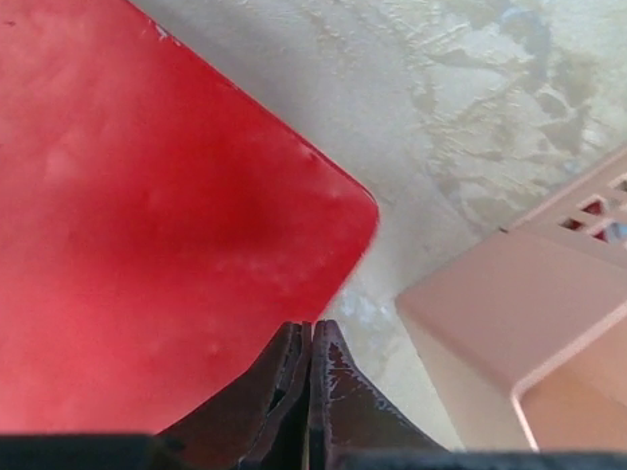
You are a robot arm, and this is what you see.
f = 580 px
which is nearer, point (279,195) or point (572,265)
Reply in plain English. Point (279,195), I think.
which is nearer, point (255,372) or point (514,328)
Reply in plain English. Point (255,372), I think.
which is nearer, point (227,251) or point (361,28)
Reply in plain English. Point (227,251), I think.
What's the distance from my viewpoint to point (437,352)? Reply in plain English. Depth: 9.7 inches.
